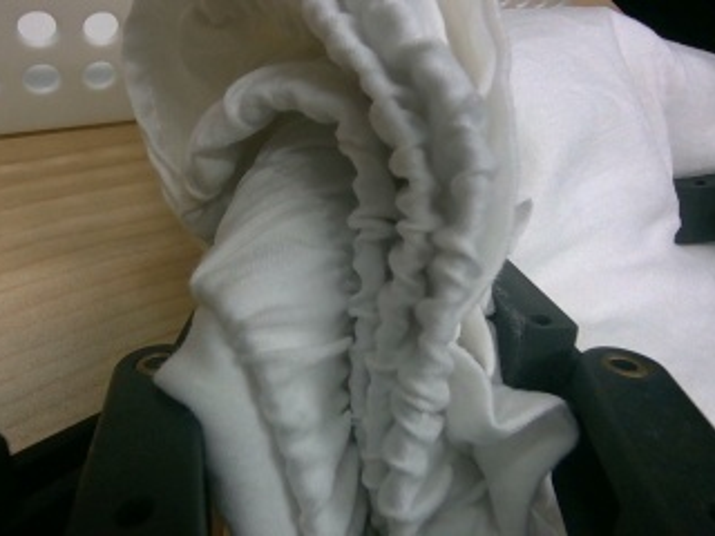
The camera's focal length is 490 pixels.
more distant: the spot at pixel (651, 249) or the spot at pixel (267, 405) = spot at pixel (651, 249)
greater camera distance (the spot at pixel (43, 269), the spot at pixel (153, 206)) = spot at pixel (153, 206)
camera-to-spot at pixel (620, 356) distance (cm) = 7.6
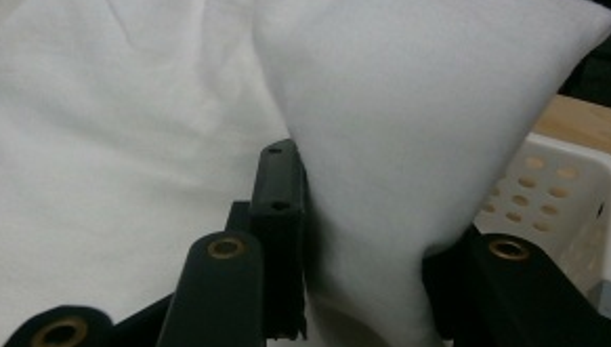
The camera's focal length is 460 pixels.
more distant: the spot at pixel (265, 41) or the spot at pixel (164, 17) = spot at pixel (164, 17)
camera-to-spot at pixel (185, 196) distance (cm) = 11.0
